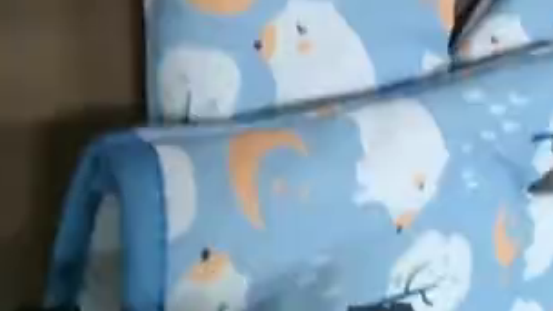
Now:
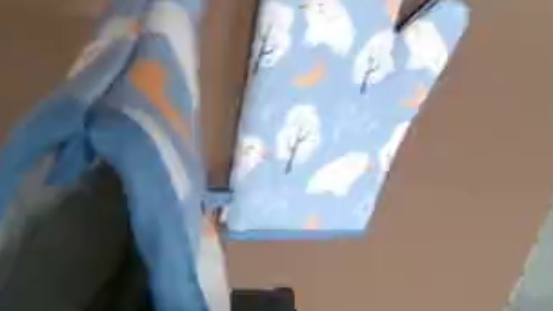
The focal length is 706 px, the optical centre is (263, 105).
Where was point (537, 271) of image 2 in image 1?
hidden
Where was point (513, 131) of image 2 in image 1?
out of view
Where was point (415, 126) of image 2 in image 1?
hidden
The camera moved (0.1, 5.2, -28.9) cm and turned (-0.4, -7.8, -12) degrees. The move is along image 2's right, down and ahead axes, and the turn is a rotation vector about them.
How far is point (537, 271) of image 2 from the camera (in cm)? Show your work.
Match in image 1: hidden, so can't triangulate
Depth by eye ~ 197.7 cm
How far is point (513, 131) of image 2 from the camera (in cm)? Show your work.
Match in image 1: out of view, so can't triangulate
Depth by eye ~ 62.2 cm
